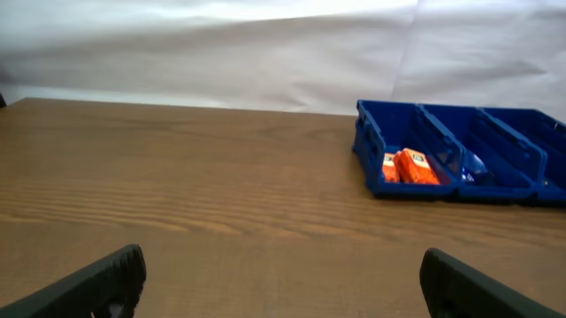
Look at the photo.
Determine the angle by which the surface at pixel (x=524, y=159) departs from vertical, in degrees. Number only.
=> 4
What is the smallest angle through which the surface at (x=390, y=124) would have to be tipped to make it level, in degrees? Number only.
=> 89
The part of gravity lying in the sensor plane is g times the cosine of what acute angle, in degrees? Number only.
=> 33
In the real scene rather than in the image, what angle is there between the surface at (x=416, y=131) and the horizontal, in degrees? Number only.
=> 88
